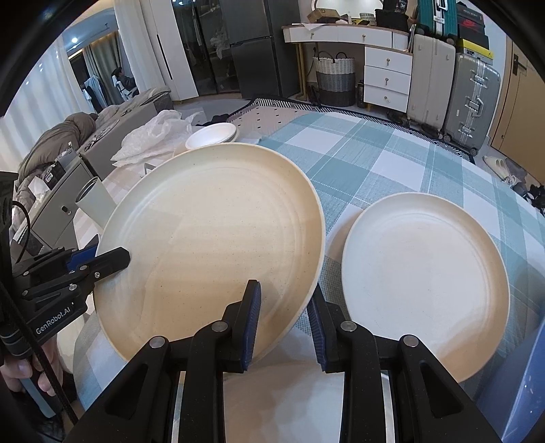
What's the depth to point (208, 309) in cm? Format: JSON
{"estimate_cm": 13.6}
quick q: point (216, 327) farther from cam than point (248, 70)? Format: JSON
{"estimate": false}
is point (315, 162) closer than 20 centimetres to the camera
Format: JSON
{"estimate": false}
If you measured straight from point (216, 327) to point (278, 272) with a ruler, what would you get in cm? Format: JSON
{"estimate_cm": 7.4}
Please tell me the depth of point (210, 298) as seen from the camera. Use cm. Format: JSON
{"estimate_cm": 14.2}
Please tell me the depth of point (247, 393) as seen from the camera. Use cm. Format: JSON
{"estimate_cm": 13.9}
